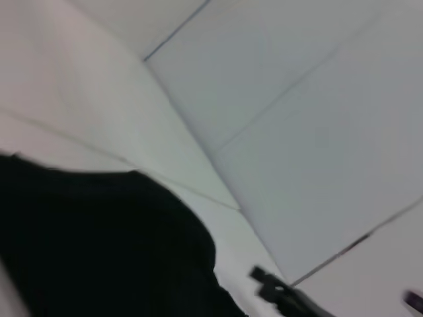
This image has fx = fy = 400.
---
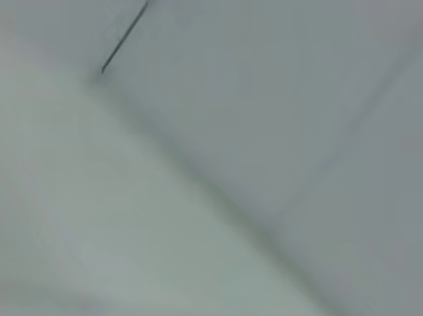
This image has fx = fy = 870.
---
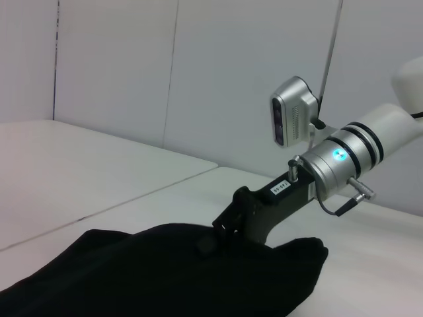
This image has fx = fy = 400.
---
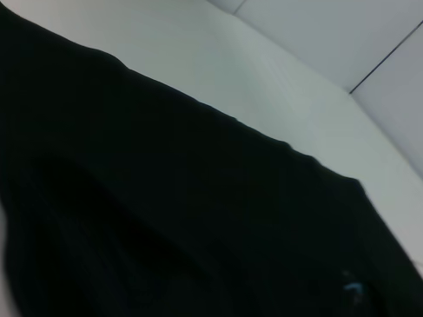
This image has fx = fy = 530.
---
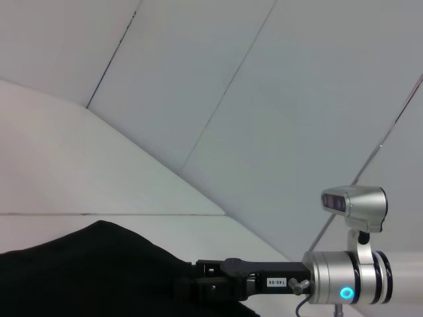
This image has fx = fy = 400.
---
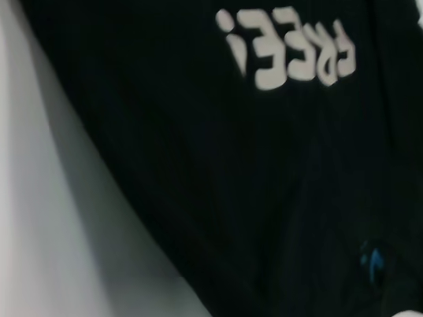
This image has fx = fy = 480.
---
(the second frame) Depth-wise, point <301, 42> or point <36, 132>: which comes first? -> point <36, 132>
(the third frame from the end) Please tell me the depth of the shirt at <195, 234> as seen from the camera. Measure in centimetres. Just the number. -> 36.3
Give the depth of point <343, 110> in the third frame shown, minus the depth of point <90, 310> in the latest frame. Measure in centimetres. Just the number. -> 63.7
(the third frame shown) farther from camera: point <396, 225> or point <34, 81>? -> point <34, 81>
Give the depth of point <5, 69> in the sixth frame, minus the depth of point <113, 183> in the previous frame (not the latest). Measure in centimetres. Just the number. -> -52.4
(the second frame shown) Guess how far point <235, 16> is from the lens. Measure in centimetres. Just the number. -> 115.9
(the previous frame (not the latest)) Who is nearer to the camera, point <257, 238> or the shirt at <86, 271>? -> shirt at <86, 271>
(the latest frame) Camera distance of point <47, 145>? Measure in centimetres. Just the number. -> 19.1
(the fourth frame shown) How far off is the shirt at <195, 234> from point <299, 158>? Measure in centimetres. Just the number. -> 29.4
